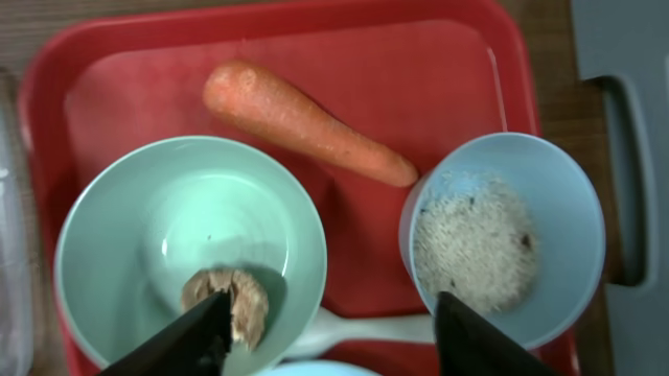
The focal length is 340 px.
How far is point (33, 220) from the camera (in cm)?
18.1
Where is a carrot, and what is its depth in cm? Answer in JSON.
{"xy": [254, 100], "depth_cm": 17.3}
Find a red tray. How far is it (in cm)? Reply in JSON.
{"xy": [412, 67], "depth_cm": 22.4}
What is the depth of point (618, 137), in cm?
24.8
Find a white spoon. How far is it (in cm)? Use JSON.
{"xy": [332, 329], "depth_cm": 20.5}
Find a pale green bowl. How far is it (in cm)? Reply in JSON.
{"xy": [195, 205], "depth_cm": 19.6}
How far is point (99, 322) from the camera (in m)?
0.16
